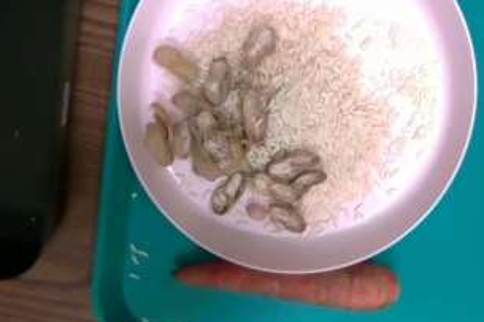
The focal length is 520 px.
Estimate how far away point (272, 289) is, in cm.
29.1
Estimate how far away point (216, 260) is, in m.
0.300
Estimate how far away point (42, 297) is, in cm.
31.0
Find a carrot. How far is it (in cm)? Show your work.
Pixel: (359, 287)
Endpoints: (187, 285), (398, 287)
Span in the image = √((398 - 187)² + (287 - 285)²) = 211 px
Physical span ≈ 12.1 cm
Distance = focal length · physical span / span in the image = 520 · 12.1 / 211 = 29.8 cm
